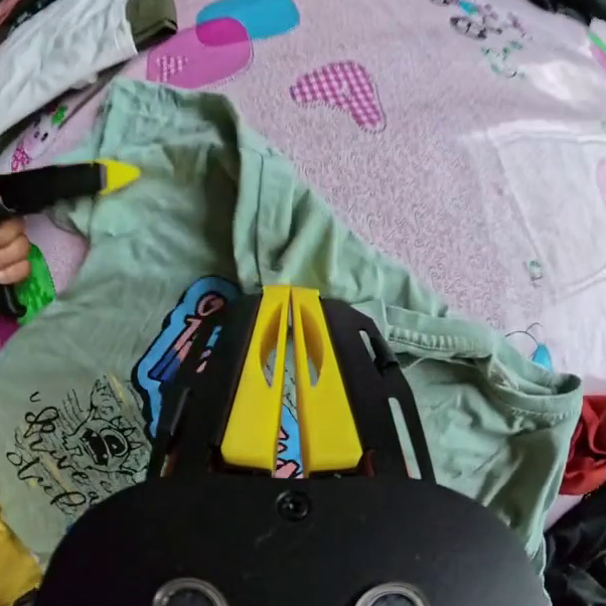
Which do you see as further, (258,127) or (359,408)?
(258,127)

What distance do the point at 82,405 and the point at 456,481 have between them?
43.5 cm

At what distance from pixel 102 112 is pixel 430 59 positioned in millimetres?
474

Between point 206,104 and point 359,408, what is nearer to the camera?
point 359,408

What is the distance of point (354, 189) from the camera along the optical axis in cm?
26.8

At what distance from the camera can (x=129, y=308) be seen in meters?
0.262

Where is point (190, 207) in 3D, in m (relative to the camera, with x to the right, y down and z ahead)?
(-0.115, -0.097, 0.264)

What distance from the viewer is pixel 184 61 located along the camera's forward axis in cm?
28.4

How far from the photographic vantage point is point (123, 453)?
0.829 ft

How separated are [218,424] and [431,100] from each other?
1.280ft

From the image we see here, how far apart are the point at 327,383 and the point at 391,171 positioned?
262mm

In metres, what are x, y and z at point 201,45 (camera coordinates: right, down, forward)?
(-0.142, -0.373, 0.286)

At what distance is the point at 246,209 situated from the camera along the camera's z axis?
22.0 cm

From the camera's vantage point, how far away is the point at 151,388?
252mm

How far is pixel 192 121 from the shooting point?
0.895 ft

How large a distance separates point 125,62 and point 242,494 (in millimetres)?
551

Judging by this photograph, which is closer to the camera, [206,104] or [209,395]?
[209,395]

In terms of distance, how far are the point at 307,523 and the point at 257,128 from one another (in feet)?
1.089

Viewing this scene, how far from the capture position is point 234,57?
0.283 m

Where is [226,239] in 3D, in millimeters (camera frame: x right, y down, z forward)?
(-72, -61, 256)

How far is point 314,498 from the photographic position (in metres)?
0.047
